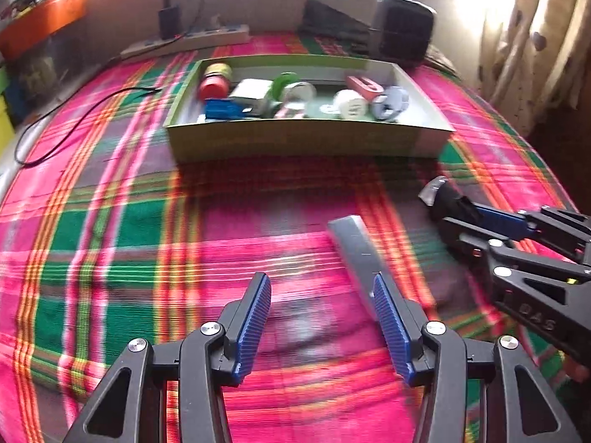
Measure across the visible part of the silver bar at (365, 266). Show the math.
Physical size ≈ 2.1 cm
Opposite edges: (349, 274), (382, 259)
Size in the image = sqrt((382 - 349)^2 + (274 - 259)^2) = 36 px
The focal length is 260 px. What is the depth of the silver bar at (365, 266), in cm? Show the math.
Depth = focal length * physical size / size in the image = 260 * 2.1 / 36 = 15.2 cm
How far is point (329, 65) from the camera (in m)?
0.278
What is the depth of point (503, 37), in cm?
40.0
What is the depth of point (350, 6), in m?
0.453
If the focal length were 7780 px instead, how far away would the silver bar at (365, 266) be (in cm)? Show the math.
Depth = focal length * physical size / size in the image = 7780 * 2.1 / 36 = 453.8 cm
